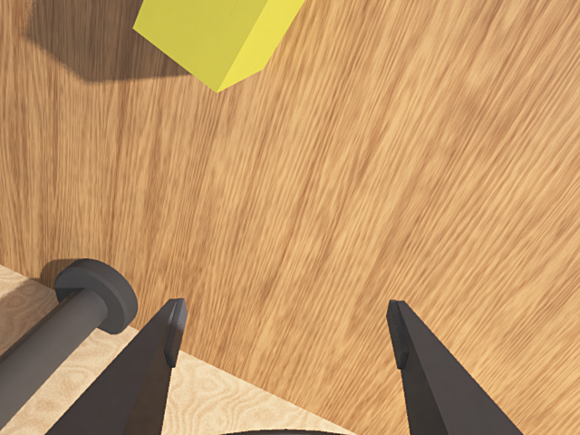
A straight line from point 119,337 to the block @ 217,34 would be 14 in long.
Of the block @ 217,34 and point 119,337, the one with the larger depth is point 119,337.
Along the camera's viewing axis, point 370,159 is 13 in out.
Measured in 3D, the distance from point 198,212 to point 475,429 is 13 in.
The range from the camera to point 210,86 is 10 in.
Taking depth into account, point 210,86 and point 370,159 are 5 in apart.
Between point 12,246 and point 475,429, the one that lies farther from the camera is point 12,246.
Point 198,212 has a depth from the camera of 15 in.
